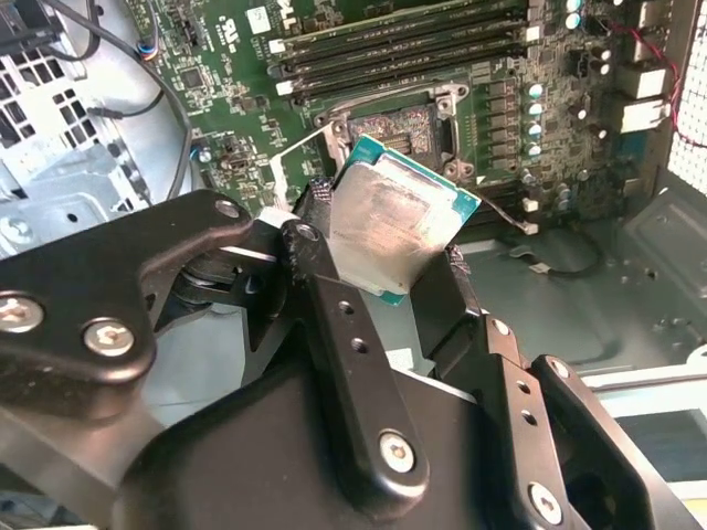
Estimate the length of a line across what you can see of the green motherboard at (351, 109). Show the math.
Real span ≈ 27.3 cm
Edge pixels: (188, 109), (599, 109)
Span in pixels = 599 − 188 = 411 px
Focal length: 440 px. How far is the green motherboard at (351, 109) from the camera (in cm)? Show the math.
Distance from the camera = focal length × real span ÷ span in pixels = 440 × 27.3 ÷ 411 = 29.2 cm
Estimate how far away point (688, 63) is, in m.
0.237
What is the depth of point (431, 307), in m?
0.140
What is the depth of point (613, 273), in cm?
29.0
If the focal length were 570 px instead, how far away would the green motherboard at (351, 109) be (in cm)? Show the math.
Distance from the camera = focal length × real span ÷ span in pixels = 570 × 27.3 ÷ 411 = 37.9 cm
